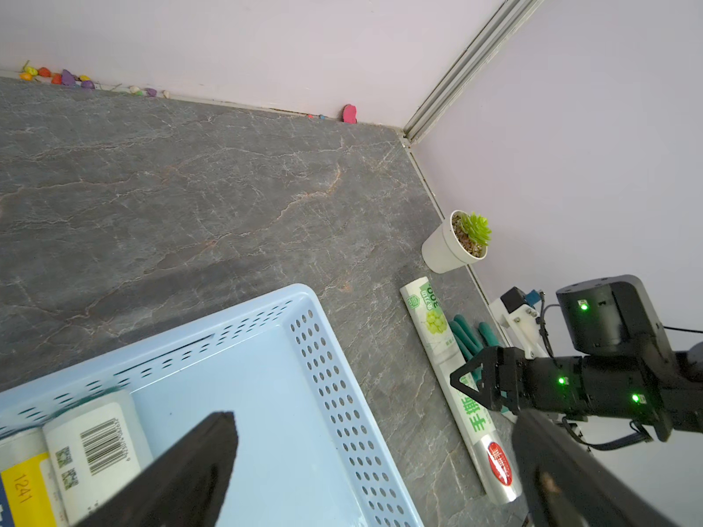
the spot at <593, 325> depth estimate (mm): 251
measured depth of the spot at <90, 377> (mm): 200
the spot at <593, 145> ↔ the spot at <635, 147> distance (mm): 59
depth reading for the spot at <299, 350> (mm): 341
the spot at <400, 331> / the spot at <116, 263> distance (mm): 355
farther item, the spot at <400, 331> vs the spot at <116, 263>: spot at <400, 331>
